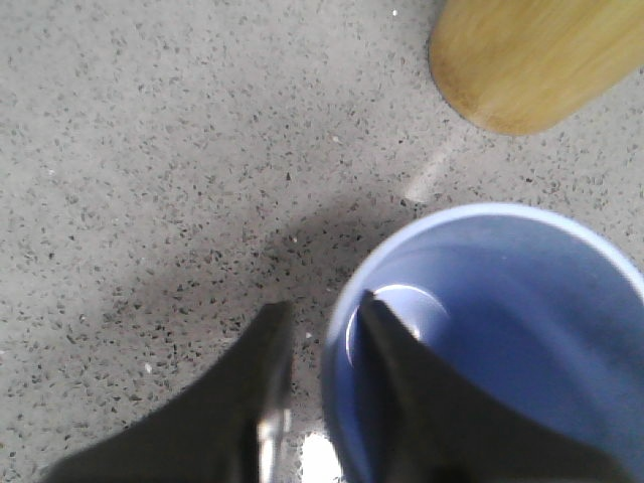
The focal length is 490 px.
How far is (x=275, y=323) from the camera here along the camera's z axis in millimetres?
103

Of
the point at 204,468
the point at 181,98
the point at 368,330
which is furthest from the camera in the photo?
the point at 181,98

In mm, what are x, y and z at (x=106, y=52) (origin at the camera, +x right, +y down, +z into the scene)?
(-96, -74, 221)

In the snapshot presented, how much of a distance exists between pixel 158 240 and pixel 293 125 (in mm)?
77

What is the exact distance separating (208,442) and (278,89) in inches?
7.27

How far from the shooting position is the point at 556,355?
0.461 ft

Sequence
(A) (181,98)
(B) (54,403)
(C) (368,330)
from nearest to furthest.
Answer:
(C) (368,330) → (B) (54,403) → (A) (181,98)

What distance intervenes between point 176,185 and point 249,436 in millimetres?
156

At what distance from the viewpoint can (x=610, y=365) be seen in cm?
12.5

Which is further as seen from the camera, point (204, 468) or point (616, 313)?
point (616, 313)

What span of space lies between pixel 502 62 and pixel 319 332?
0.414ft

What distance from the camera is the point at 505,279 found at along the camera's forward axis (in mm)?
148

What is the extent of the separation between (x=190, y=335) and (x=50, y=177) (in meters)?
0.088

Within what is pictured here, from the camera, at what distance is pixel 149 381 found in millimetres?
194

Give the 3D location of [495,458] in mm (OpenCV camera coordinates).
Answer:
(21, 29, 60)

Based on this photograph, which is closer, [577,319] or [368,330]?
[368,330]

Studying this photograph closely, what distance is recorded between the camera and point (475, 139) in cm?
22.9

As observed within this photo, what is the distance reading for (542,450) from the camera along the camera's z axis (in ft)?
0.203

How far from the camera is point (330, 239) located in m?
0.213

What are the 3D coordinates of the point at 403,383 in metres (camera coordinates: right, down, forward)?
(0.013, 0.026, 0.078)

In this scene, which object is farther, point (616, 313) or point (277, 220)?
point (277, 220)

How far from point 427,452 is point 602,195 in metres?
0.206

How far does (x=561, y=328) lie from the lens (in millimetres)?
138
